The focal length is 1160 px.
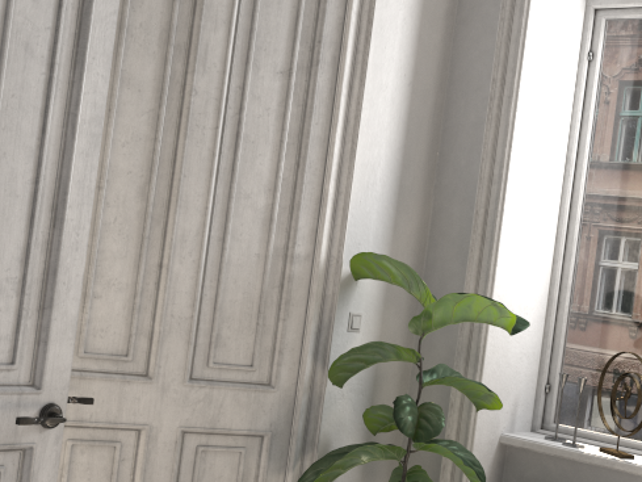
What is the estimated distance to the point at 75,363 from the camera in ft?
13.5

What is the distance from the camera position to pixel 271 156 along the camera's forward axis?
443cm

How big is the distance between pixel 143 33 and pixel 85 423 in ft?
4.60

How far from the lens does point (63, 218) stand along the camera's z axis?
3.60 metres

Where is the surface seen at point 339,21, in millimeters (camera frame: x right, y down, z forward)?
(72, -846, 4511)

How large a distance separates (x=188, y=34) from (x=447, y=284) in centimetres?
155

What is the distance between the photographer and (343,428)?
15.5 ft

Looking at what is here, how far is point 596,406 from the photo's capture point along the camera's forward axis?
5.00m

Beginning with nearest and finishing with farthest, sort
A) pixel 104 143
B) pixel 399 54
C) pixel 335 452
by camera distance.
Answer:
pixel 104 143 → pixel 335 452 → pixel 399 54

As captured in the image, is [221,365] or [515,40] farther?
[515,40]

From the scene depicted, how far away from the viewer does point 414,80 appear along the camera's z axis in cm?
487

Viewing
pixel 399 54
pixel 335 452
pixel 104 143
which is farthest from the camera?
pixel 399 54

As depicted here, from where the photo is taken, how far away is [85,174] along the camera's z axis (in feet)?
12.0

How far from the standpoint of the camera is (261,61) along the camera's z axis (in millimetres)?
4396

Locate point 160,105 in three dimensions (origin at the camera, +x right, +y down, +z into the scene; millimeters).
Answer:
(-577, -488, 4222)

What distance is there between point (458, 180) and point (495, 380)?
2.82 feet

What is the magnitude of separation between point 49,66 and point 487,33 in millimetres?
2102

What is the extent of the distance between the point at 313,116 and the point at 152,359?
1.10 meters

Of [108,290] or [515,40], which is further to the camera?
[515,40]

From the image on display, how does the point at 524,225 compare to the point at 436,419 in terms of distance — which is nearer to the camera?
the point at 436,419

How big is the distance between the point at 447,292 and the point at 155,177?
1.42 m

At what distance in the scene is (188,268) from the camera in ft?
14.0

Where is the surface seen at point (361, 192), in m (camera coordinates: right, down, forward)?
(0.16, -0.19, 4.67)
